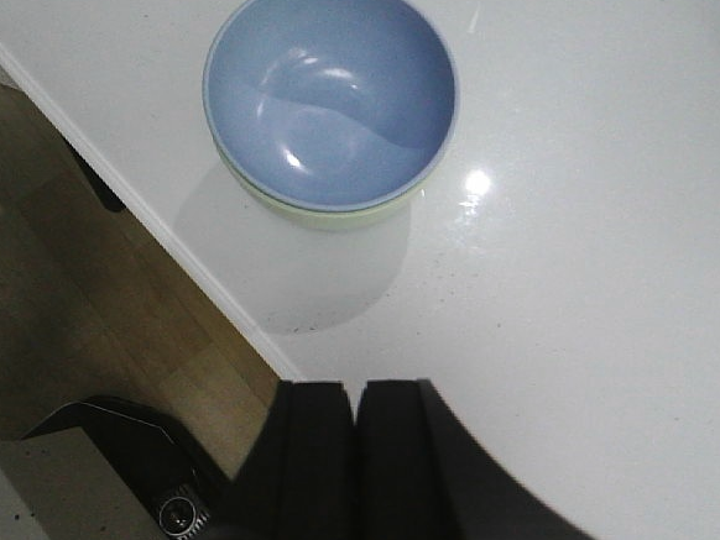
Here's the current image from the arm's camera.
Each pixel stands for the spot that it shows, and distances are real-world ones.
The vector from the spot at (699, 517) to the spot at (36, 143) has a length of 130.3 centimeters.
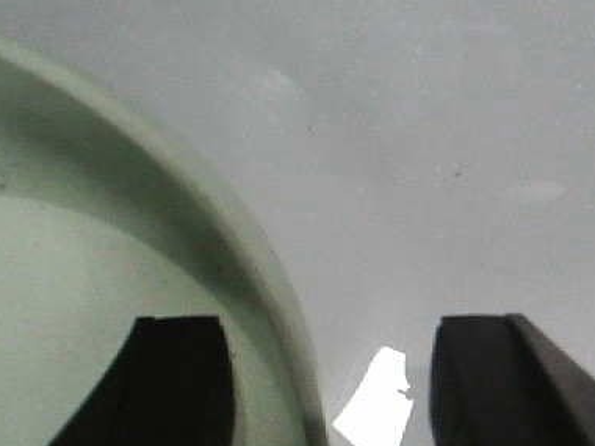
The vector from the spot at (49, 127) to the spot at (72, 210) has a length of 1.9 centimeters.
